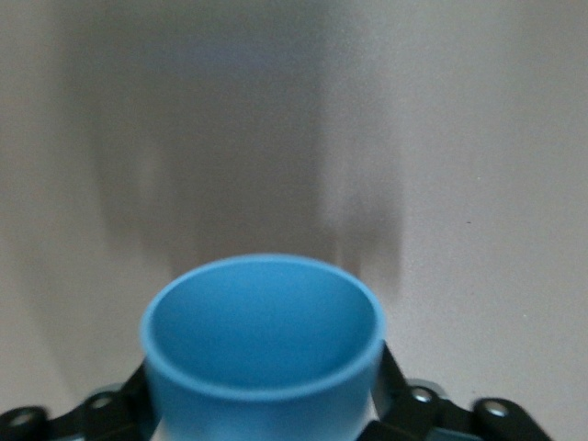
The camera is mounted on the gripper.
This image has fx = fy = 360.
What distance is the cup at (265, 359) from the camera at?
=> 6.1 inches
Check whether the surface at (60, 338) lies at a greater depth than the surface at (344, 386).
=> yep
The surface at (322, 290): more than 3 inches from the lens or not?
=> yep
Which of these two is further from the camera: the surface at (51, 336), the surface at (410, 51)?
=> the surface at (51, 336)
Could you estimate how far the surface at (60, 51) is from the camera?
=> 6.5 inches
I need to know if the surface at (214, 77) is closer than 20 inches to the camera.
=> yep
